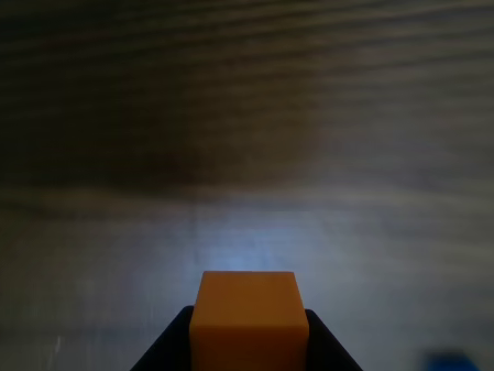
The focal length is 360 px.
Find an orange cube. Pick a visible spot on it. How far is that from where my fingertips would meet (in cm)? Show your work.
Where the fingertips would meet: pixel (245, 331), depth ≈ 9.6 cm
Orange cube: pixel (248, 330), depth ≈ 7.7 cm
Ahead = object depth − fingertip depth = 7.7 − 9.6 = -1.9 cm
Right of the fingertips ≈ 0.1 cm
Down from the fingertips ≈ -0.7 cm
Distance = √(ahead² + right² + down²) = √((-1.9)² + 0.1² + (-0.7)²) = 2.0 cm
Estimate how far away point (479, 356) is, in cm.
19.8
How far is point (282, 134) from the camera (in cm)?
16.7
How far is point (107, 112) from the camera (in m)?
0.160
